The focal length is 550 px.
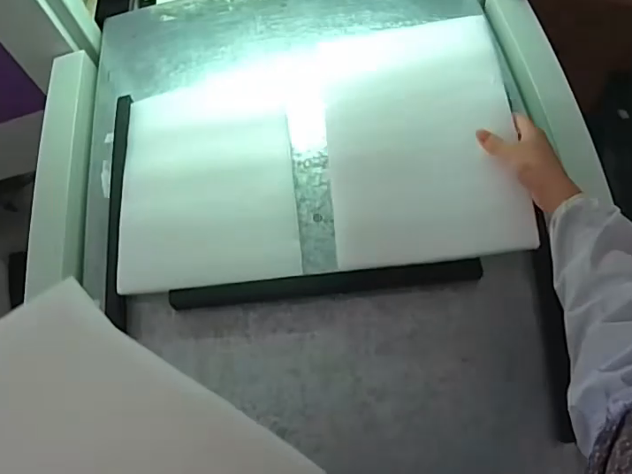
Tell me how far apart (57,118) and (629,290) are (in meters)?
0.778

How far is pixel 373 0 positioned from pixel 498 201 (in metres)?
0.445

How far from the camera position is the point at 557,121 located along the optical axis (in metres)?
0.703

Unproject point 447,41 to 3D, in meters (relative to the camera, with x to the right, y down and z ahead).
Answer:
(0.174, -0.251, 0.655)

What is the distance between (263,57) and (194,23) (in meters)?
0.165

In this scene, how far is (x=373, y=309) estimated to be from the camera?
2.112ft

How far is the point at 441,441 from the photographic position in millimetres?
575

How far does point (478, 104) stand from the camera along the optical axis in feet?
2.001

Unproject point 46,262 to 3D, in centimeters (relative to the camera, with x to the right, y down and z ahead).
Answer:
(-36.4, 2.8, 67.8)

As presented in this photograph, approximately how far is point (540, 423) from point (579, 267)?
0.825 feet

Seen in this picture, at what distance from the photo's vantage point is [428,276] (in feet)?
2.123

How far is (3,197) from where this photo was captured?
1307mm

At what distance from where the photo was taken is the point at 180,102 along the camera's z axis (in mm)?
769

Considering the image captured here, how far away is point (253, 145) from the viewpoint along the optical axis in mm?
726

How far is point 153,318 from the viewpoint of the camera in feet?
2.135

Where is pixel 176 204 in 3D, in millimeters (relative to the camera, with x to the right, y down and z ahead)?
(-180, -44, 691)
